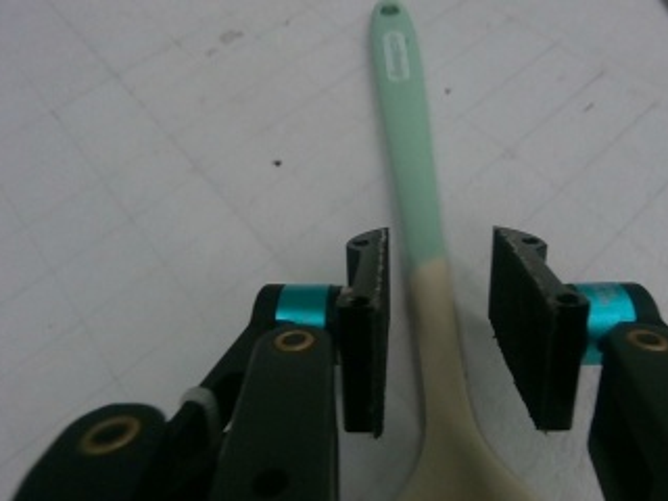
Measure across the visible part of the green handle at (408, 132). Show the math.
Actual size ≈ 1.4 cm
Endpoints: (386, 136), (430, 130)
Size in pixels = √((430 − 386)² + (136 − 130)²) = 44 px
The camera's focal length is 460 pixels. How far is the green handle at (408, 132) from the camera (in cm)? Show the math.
Depth = focal length × actual size / size in pixels = 460 × 1.4 / 44 = 14.6 cm
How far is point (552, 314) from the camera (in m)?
0.068
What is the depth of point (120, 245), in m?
0.125
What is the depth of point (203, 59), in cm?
16.0
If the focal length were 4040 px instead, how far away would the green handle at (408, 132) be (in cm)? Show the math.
Depth = focal length × actual size / size in pixels = 4040 × 1.4 / 44 = 128.5 cm
